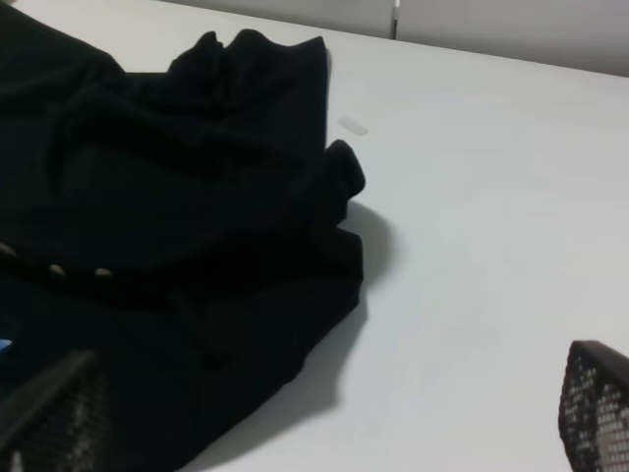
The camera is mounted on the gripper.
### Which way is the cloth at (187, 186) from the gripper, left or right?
Left.

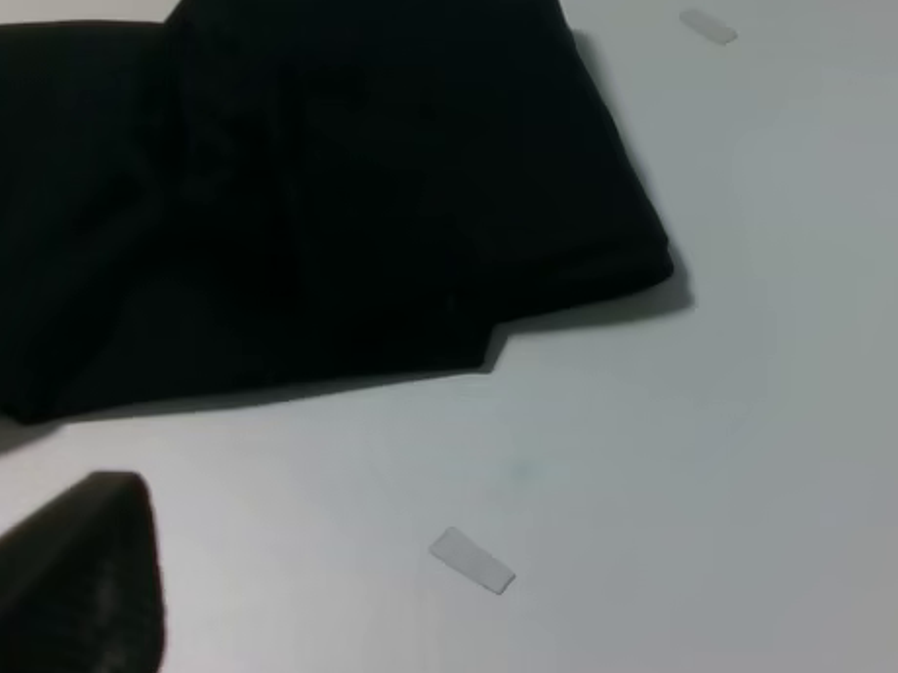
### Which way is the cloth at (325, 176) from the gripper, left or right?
Left.

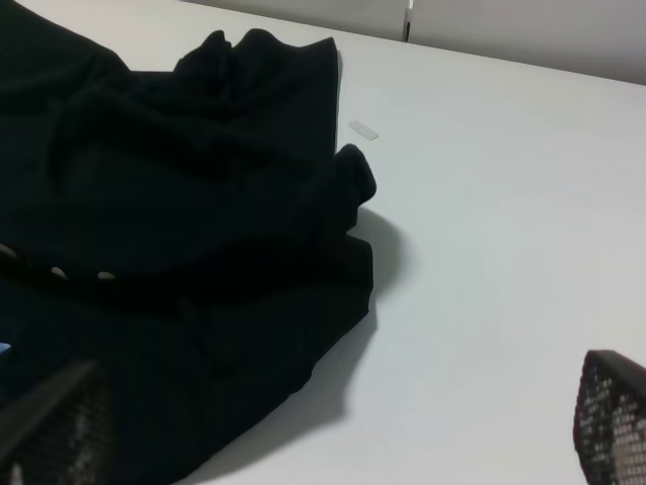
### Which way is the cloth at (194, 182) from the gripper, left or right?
Left.

